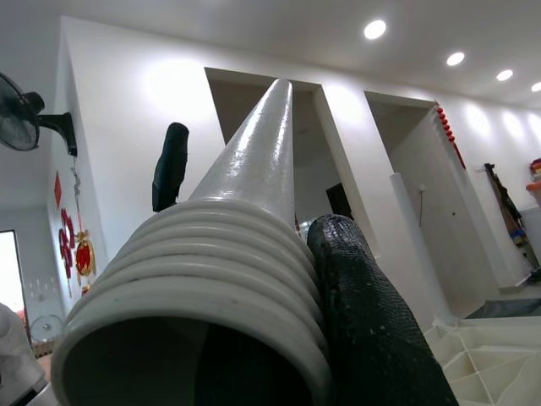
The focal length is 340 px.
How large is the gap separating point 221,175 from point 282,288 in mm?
44

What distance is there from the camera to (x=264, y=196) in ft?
0.292

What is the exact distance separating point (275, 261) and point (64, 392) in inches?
1.82

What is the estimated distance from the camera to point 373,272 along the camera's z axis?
0.068 m

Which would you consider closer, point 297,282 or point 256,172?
point 297,282

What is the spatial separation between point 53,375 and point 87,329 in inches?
0.42

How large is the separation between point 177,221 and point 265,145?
54 millimetres

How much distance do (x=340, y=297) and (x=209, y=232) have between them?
28mm

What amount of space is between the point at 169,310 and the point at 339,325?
0.031 m

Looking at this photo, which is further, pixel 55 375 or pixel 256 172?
pixel 256 172

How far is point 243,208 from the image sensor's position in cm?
7.1

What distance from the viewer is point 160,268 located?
2.53 inches

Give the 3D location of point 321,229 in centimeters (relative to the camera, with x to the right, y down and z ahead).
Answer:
(1.3, 0.7, 8.4)

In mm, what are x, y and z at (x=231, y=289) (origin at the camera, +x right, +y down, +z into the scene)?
(-7, 16, 61)

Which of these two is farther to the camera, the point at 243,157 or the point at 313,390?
the point at 243,157

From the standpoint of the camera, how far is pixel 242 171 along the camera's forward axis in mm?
97

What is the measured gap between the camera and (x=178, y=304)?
0.198 ft

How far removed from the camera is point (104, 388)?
0.065 metres

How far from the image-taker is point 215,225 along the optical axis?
6.7 cm

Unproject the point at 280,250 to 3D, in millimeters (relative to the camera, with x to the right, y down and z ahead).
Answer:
(2, 10, 66)

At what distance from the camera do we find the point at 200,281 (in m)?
0.062
